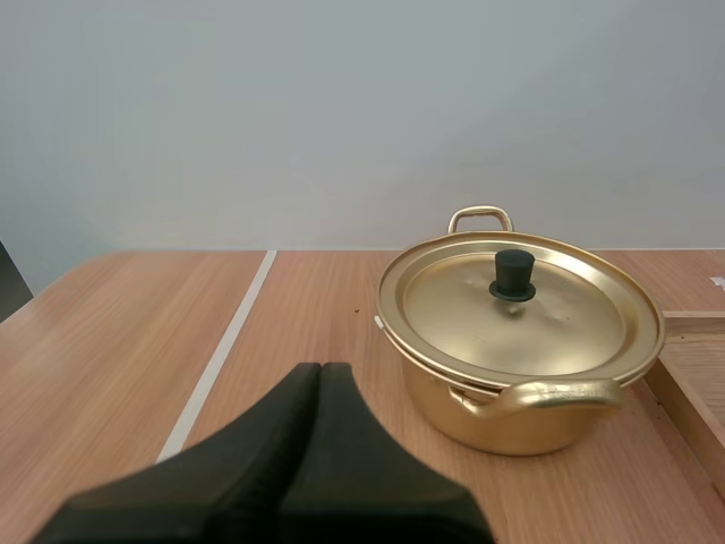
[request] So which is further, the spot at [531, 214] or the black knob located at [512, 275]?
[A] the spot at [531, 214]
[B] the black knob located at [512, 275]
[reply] A
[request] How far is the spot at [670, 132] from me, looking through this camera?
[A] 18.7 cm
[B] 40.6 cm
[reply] B
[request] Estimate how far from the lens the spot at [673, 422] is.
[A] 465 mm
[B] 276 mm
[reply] B
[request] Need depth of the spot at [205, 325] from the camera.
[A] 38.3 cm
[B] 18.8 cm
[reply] A
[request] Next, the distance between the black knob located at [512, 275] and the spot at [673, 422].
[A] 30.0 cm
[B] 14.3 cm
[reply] B
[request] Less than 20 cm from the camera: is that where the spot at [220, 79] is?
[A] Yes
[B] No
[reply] B
